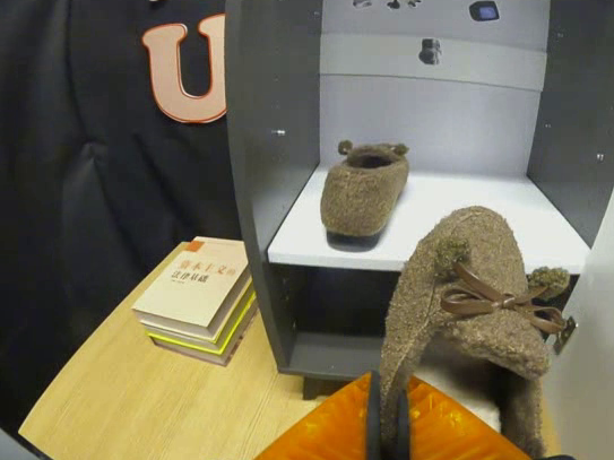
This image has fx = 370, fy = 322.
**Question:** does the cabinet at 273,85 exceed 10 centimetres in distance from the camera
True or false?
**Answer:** True.

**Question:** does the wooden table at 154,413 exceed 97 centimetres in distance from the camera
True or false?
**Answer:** False.

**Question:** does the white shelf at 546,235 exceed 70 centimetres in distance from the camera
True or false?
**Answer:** False.

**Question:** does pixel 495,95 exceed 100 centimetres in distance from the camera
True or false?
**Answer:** False.

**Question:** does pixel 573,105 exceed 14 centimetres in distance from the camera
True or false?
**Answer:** True.

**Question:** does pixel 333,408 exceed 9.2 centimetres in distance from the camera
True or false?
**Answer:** True.

